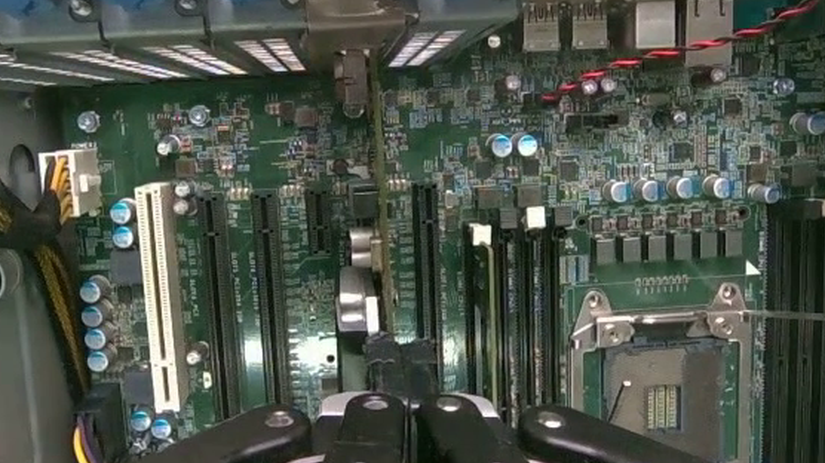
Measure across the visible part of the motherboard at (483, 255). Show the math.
Real size: about 27.6 cm
Opposite edges: (81, 270), (767, 246)
Apparent size = sqrt((767 - 81)^2 + (270 - 246)^2) = 686 px
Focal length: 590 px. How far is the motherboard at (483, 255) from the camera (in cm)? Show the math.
Distance = focal length * real size / apparent size = 590 * 27.6 / 686 = 23.7 cm
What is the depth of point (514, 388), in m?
0.236
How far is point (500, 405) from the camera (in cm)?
23.4
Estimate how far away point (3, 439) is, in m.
0.187
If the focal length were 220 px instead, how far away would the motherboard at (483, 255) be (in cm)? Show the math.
Distance = focal length * real size / apparent size = 220 * 27.6 / 686 = 8.9 cm
